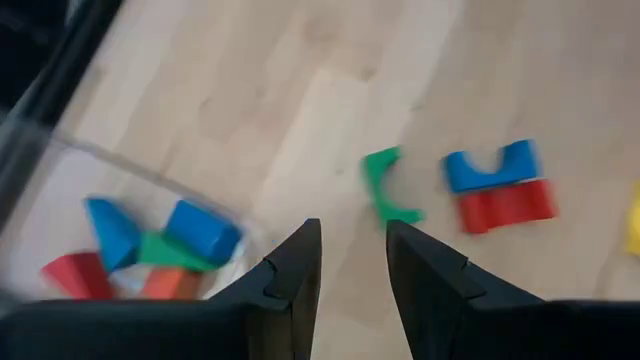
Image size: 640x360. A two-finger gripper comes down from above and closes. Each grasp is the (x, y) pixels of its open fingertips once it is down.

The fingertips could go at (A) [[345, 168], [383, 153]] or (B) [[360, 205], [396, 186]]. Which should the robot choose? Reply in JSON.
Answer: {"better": "B", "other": "finger_hits_object"}

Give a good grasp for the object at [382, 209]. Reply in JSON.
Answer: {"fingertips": [[359, 203], [397, 188]]}

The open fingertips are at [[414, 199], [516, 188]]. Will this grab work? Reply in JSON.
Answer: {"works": false, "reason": "finger_hits_object"}

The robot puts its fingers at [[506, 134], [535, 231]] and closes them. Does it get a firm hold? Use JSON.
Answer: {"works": true}

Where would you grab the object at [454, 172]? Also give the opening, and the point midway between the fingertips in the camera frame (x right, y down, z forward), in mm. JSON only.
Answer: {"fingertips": [[437, 201], [543, 174]], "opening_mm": 88, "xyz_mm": [137, 3, 262]}

